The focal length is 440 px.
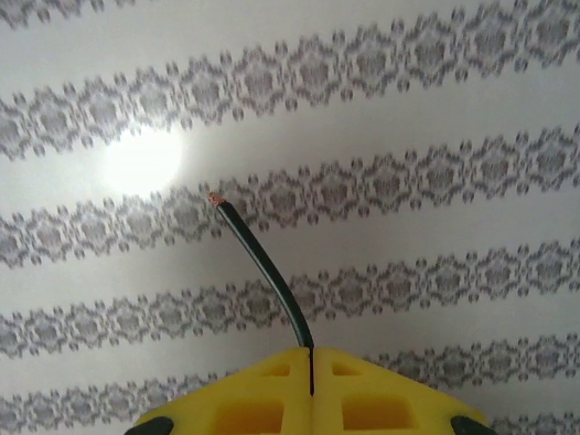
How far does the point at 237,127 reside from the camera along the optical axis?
479 millimetres

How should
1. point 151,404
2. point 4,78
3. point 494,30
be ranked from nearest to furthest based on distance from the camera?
point 494,30, point 4,78, point 151,404

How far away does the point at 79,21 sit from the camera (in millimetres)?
453

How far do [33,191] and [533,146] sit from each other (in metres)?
0.576

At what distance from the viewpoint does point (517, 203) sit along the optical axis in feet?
1.581

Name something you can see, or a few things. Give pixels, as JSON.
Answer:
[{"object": "separate black cable", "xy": [272, 268]}]

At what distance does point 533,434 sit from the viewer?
0.602 meters

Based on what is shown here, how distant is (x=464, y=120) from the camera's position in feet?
1.491

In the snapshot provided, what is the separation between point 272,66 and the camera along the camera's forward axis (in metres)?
0.453

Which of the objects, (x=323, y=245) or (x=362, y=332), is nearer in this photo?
(x=323, y=245)

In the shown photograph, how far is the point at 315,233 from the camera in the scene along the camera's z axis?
0.518 m

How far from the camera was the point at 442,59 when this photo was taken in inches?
17.08

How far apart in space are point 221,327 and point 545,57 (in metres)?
0.490

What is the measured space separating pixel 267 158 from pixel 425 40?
20.7 centimetres

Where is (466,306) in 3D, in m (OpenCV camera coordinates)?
(0.222, 0.111, 0.537)

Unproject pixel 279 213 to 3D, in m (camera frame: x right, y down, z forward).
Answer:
(-0.012, -0.005, 0.513)

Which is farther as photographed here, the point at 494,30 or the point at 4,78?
the point at 4,78

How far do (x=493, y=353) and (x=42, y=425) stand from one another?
0.661 meters
